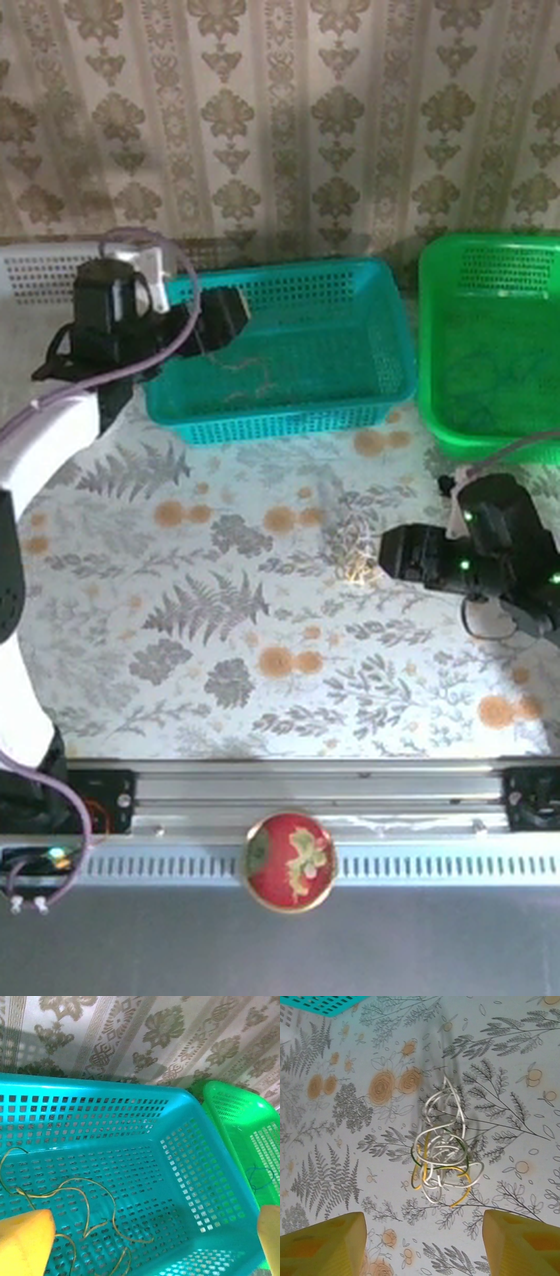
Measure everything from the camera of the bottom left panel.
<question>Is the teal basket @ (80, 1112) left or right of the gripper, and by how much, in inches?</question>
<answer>That's 3.6 in left.</answer>
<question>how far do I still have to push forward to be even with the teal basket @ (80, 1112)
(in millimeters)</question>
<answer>Close to 202 mm.</answer>
